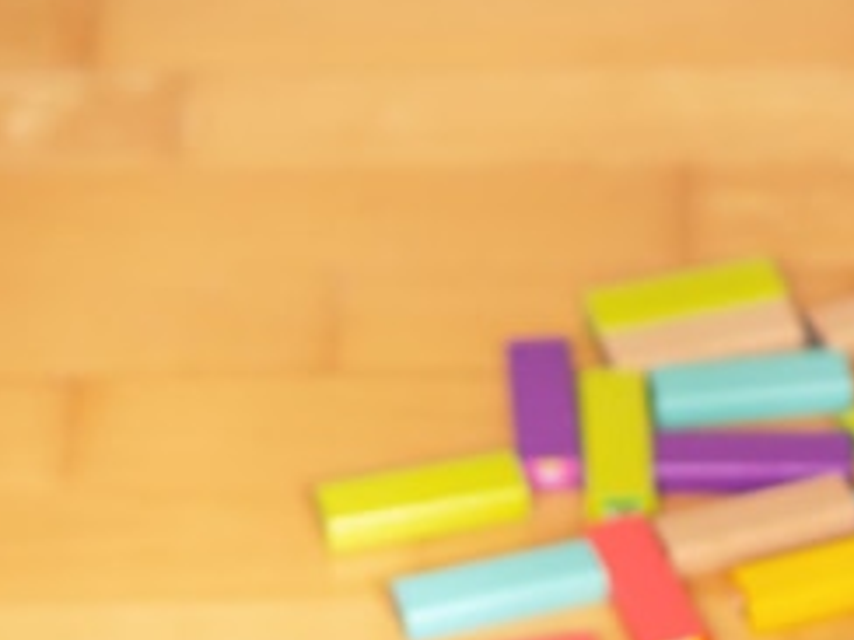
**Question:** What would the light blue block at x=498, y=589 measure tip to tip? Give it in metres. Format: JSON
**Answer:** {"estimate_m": 0.07}

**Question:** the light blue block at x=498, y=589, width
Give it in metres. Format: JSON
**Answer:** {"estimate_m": 0.02}

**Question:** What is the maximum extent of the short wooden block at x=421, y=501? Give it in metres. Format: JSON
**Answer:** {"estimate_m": 0.08}

